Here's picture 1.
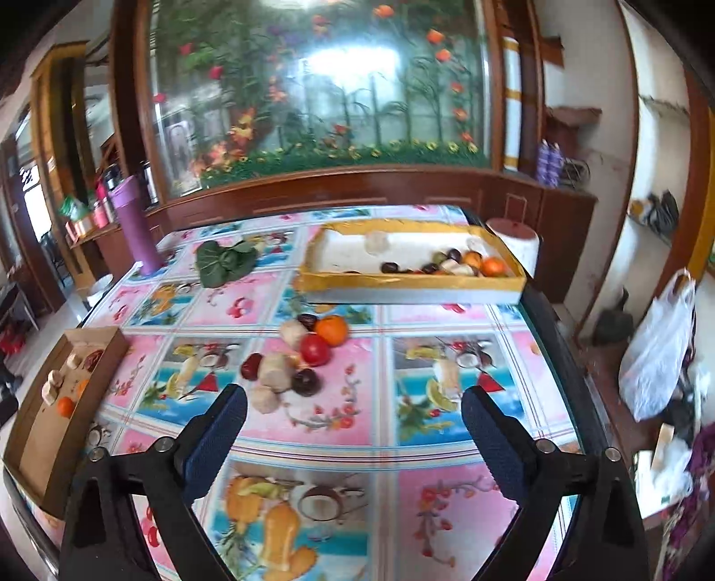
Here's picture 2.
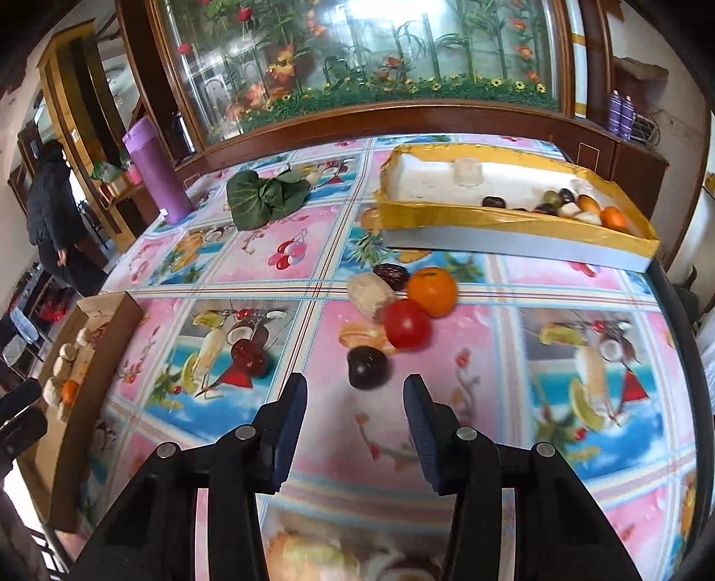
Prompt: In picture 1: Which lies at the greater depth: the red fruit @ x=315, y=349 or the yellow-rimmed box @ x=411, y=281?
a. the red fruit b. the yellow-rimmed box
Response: b

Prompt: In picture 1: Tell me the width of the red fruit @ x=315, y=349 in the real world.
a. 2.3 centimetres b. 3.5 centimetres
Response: b

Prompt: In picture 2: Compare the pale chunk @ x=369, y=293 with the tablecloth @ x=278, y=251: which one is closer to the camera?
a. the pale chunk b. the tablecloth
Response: a

